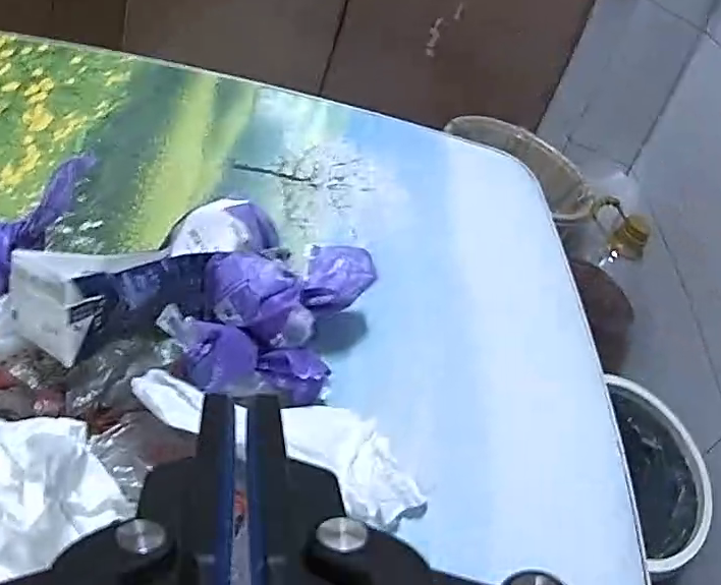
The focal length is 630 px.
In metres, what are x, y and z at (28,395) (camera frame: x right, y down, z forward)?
(-0.128, 0.043, 0.217)

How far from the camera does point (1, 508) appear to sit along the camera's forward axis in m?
0.174

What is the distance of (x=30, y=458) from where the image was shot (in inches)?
7.44

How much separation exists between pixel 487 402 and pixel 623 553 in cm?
11.6

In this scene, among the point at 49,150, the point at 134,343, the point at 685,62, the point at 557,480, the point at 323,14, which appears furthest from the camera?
the point at 323,14

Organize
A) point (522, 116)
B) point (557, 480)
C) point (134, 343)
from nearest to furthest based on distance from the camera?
point (134, 343), point (557, 480), point (522, 116)

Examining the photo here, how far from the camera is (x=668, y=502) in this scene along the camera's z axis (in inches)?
26.05

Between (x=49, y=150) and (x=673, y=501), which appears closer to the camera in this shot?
(x=49, y=150)

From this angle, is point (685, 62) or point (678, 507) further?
point (685, 62)

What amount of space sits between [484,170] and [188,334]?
1.101ft

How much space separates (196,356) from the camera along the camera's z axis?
25.7 centimetres

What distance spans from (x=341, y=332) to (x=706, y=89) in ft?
2.866

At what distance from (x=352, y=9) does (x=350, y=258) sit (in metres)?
0.966

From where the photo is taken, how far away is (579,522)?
0.298 m

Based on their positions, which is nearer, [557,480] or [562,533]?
[562,533]

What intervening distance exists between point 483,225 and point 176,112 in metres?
0.245

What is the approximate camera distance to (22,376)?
21.5 cm

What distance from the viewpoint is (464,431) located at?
0.317 m

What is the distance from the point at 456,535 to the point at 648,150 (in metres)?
0.983

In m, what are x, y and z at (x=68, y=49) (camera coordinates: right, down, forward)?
(-0.247, -0.211, 0.466)

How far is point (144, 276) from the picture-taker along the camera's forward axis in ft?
0.876

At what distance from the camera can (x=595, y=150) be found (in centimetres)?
108.9

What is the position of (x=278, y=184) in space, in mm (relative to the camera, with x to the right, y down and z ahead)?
(-55, -73, 415)
